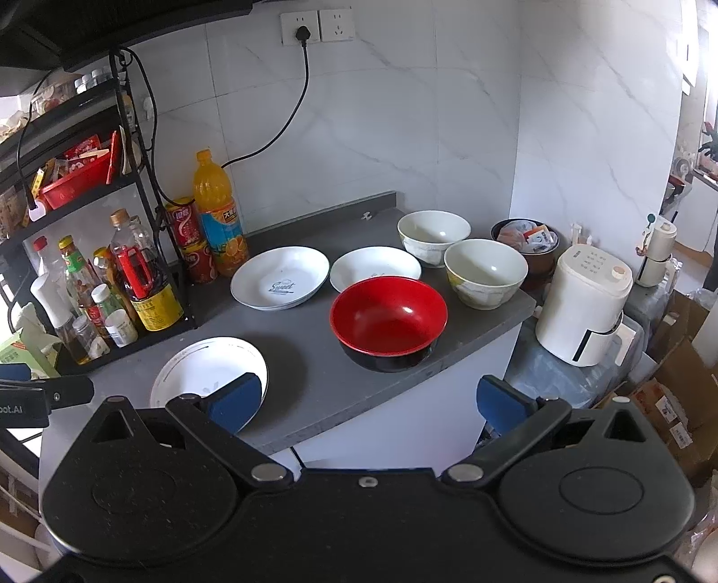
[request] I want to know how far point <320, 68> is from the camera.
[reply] 0.624 m.
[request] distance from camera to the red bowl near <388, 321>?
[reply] 0.539 m.
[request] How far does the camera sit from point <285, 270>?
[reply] 0.706 m.
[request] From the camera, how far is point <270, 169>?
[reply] 0.708 m.
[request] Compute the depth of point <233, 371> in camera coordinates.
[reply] 0.492 m.
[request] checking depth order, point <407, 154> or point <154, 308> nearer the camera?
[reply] Point <154, 308>.
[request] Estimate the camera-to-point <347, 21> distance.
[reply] 0.570 m.
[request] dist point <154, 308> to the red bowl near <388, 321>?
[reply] 0.426 m.
